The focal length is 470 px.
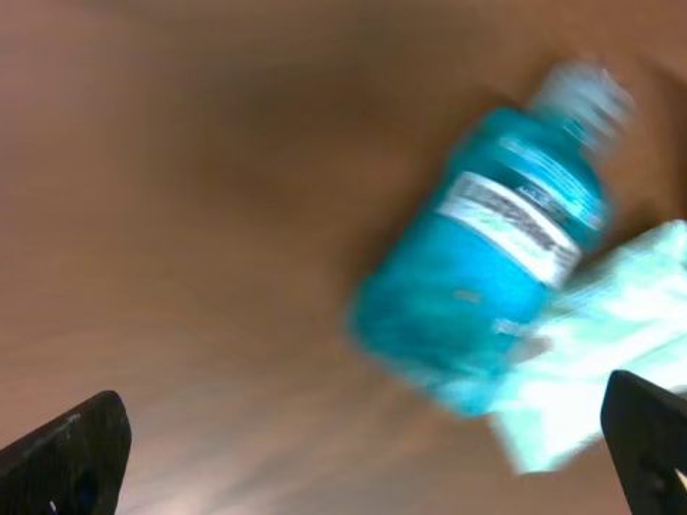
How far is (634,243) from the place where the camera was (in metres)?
0.248

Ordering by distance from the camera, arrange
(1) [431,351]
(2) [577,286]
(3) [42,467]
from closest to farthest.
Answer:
(3) [42,467] → (1) [431,351] → (2) [577,286]

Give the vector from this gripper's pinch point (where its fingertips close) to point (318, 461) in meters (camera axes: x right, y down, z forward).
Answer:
(-0.013, 0.057, 0.113)

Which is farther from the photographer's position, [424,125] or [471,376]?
[424,125]

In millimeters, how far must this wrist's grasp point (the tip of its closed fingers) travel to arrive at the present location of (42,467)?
54

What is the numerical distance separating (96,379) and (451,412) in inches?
6.23

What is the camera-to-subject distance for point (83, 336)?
0.634 ft

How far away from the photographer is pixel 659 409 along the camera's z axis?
3.00 inches

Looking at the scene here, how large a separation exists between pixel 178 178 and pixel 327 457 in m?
0.141

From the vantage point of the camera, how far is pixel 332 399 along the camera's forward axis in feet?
0.693

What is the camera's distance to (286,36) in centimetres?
21.7

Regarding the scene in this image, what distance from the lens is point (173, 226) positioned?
0.664 feet

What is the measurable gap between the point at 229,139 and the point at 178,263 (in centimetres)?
6.0

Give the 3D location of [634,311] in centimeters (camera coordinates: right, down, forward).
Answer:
(13.5, 2.5, 21.1)

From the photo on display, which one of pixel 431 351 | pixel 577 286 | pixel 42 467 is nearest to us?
pixel 42 467

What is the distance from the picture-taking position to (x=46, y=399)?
18.9 cm

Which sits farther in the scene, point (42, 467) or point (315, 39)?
point (315, 39)

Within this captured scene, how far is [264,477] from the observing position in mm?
203

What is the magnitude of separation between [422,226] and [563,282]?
8.1 centimetres

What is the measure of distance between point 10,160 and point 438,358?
0.192m

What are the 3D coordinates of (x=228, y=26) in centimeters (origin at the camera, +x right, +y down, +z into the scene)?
(-5.2, -10.6, 21.2)

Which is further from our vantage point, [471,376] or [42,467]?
[471,376]

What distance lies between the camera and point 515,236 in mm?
187

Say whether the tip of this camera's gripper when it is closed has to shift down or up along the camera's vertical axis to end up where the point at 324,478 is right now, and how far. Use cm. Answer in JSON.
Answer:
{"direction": "down", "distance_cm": 6.5}

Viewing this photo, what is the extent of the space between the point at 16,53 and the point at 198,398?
0.535ft

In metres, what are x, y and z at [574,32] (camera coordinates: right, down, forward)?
(0.127, -0.124, 0.251)

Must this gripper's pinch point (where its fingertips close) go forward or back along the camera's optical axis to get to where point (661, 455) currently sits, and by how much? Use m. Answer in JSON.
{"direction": "back", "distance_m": 0.019}
